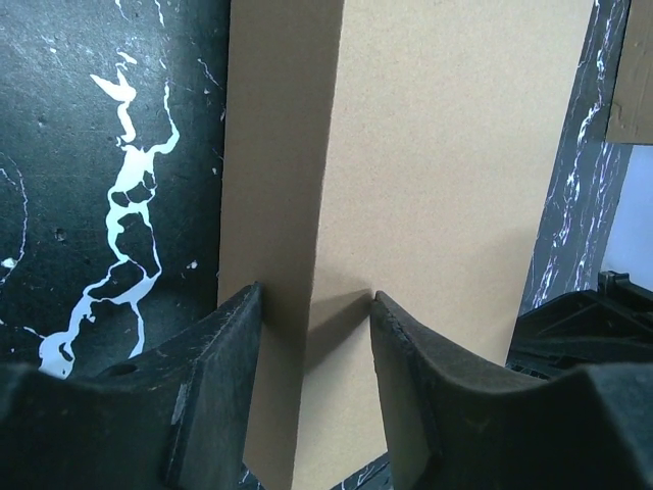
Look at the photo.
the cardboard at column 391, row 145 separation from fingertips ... 61 millimetres
